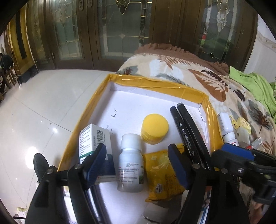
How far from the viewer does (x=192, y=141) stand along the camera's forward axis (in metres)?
0.15

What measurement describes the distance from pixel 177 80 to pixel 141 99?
0.14m

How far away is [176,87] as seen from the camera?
0.673 feet

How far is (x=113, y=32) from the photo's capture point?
77.0cm

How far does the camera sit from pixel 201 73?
31.3 centimetres

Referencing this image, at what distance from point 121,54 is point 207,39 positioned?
2.784ft

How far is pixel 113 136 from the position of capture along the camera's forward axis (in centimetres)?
17.3

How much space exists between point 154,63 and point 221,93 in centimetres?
24.6

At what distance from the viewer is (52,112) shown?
0.73 meters

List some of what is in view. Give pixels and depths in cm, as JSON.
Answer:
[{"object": "yellow jar", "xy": [154, 128], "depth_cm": 15.1}, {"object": "tray", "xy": [121, 81], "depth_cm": 21.8}]

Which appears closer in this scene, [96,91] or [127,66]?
[96,91]

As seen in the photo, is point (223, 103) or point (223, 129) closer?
point (223, 129)

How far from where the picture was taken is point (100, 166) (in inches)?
3.57

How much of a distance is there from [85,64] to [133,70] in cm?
114.0

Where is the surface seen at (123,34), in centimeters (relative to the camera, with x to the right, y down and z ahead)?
(-12.6, -76.6, 77.3)

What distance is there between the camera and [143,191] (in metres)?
0.12

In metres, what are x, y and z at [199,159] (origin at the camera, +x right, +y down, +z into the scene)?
(0.094, 0.064, 0.132)

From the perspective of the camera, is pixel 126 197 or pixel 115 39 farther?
pixel 115 39
